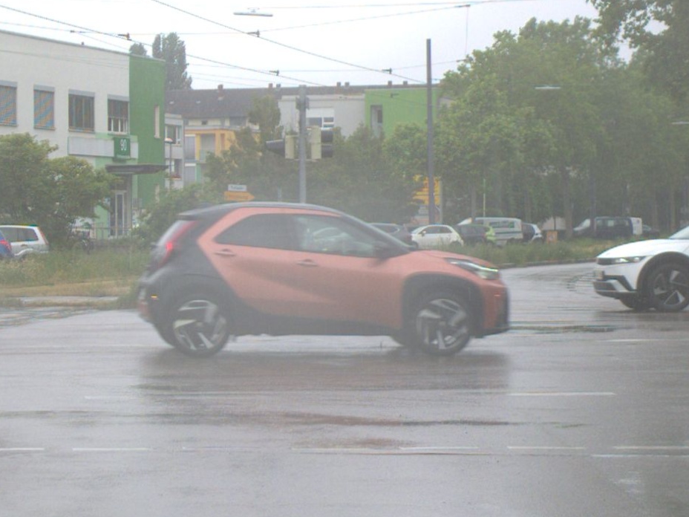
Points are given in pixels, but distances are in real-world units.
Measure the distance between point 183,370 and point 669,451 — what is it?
796 centimetres

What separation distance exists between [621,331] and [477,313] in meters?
4.24

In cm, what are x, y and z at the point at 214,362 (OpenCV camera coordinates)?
(-125, 99, 2448)

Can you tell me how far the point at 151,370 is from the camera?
77.3 ft

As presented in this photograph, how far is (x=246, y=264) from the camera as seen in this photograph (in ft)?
82.7

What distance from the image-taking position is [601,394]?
20924 mm

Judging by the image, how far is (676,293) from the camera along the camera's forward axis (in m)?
37.7

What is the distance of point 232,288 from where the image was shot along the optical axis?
82.6 ft

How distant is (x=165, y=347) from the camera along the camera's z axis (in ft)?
82.0

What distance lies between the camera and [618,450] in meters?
16.4

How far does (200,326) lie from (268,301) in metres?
0.71

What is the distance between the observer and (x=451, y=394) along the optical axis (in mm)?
20801

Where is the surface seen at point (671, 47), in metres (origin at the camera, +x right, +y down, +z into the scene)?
(8.69, -5.58, 68.30)

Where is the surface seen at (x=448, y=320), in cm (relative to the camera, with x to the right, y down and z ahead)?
(104, 61, 2549)

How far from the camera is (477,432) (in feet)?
57.1

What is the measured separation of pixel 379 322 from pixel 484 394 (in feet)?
15.4
